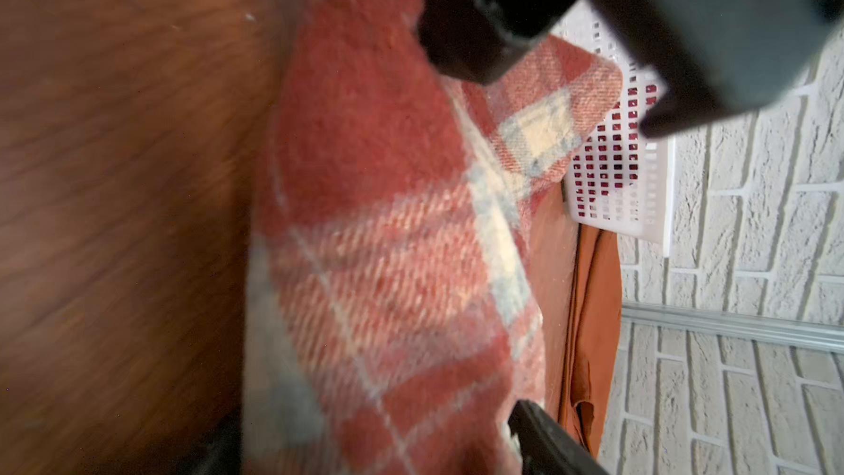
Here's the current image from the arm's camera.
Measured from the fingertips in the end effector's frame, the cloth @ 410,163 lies 0.1 inches right, 2.8 inches up and 0.3 inches forward.
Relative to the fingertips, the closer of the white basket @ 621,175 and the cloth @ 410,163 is the cloth.
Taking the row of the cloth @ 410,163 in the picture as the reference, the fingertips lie below it.
